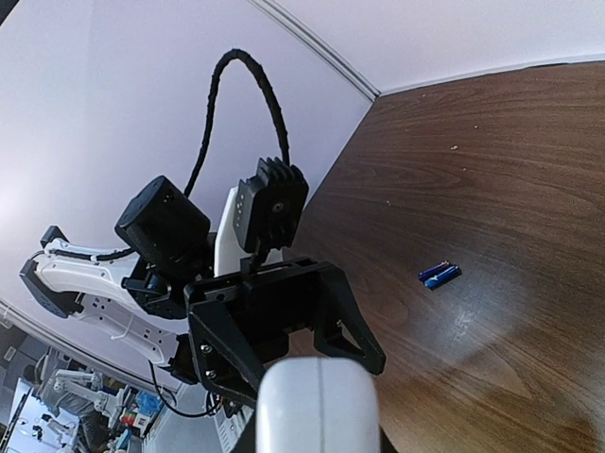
Between the point at (388, 417) and the point at (374, 104), the object deeper in the scene is the point at (374, 104).
Between the point at (423, 250) and the point at (391, 423), the object deeper in the scene is the point at (423, 250).
Between the point at (183, 221) and the point at (313, 129), the object deeper in the scene is the point at (313, 129).
From the viewpoint of this photo, the point at (403, 226) is 455 mm away.
